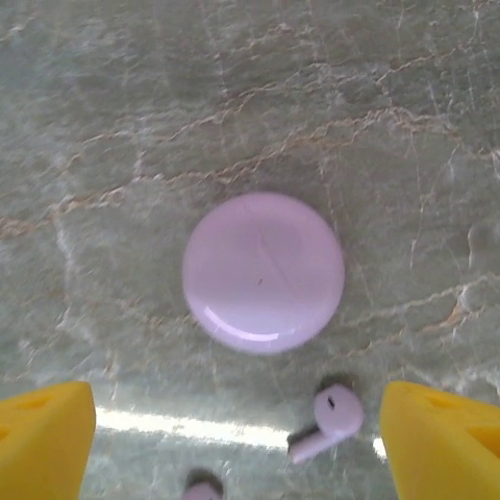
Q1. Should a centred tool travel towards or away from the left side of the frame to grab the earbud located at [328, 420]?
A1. Away from

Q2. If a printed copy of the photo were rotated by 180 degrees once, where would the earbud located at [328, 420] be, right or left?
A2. Left

